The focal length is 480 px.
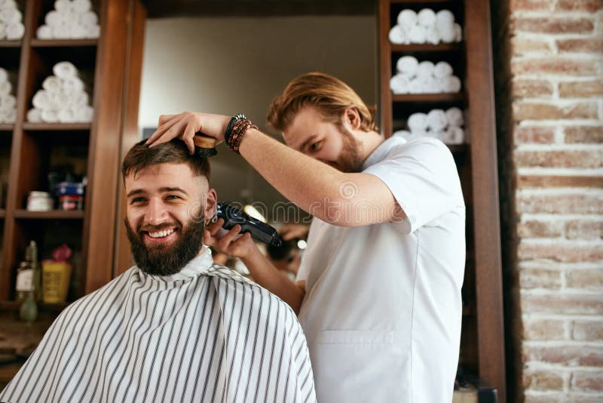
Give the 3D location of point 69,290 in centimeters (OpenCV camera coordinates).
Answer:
(-127, 49, 261)

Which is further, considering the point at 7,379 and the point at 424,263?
the point at 7,379

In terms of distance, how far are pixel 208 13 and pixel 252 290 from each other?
6.72 ft

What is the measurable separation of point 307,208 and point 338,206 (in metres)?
0.09

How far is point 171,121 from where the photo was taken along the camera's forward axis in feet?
4.35

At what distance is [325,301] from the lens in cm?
143

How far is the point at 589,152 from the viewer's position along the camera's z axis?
2.05 m

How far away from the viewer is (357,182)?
3.70 feet

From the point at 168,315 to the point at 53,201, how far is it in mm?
1493

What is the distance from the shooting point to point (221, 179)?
3.31 metres

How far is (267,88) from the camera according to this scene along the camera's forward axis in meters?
3.11

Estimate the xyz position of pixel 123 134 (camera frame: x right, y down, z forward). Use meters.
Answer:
(-0.97, -0.36, 2.58)

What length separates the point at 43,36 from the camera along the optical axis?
2.54 metres

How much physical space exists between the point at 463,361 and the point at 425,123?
3.83 ft

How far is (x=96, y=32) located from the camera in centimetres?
254

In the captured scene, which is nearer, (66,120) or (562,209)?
(562,209)

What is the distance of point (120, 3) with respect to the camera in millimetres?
2613

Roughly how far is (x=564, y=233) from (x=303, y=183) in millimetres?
1446

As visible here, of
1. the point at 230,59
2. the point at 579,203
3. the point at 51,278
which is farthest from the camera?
the point at 230,59

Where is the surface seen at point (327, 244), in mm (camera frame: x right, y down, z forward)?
(85, 139, 1560)

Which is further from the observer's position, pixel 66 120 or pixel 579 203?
pixel 66 120

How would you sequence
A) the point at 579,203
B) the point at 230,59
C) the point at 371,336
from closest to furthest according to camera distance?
the point at 371,336 < the point at 579,203 < the point at 230,59

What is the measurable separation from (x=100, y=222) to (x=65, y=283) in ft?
1.30
